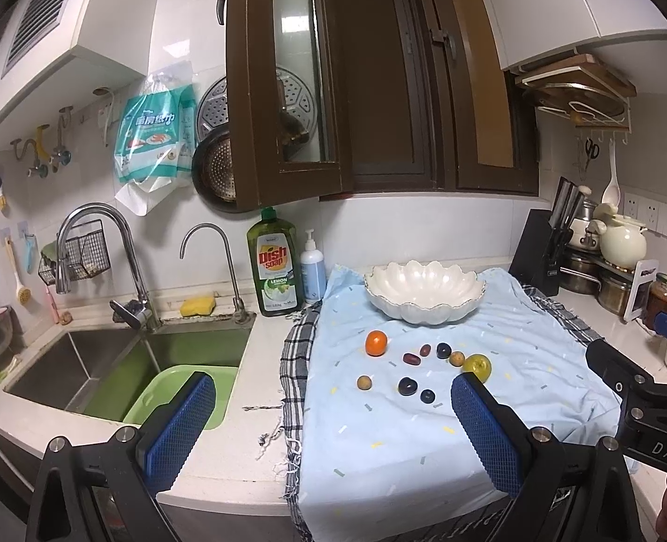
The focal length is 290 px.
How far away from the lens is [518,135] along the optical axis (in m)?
0.746

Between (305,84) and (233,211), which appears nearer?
(305,84)

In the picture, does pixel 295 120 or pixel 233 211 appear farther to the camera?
pixel 233 211

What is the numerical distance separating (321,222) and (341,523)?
0.647 m

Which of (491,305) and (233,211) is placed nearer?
(491,305)

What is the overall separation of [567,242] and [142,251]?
119.9 centimetres

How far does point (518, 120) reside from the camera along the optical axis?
0.729m

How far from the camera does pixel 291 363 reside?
0.487m

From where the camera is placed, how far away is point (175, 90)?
0.541 m

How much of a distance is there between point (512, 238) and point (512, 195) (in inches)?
5.59

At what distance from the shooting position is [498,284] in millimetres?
715

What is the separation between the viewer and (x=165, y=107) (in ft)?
1.804

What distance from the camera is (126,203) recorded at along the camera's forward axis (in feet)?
1.825

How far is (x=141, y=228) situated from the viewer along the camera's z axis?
684 millimetres

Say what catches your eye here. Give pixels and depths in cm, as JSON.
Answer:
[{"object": "blue cloth", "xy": [406, 436], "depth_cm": 30.8}, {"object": "sink", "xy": [127, 362], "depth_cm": 56.3}]

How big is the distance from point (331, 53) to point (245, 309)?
2.309ft

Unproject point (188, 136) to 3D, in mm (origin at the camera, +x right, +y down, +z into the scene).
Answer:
(-362, -345, 597)

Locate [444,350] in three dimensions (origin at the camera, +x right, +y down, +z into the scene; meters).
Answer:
(0.195, 0.137, 0.459)
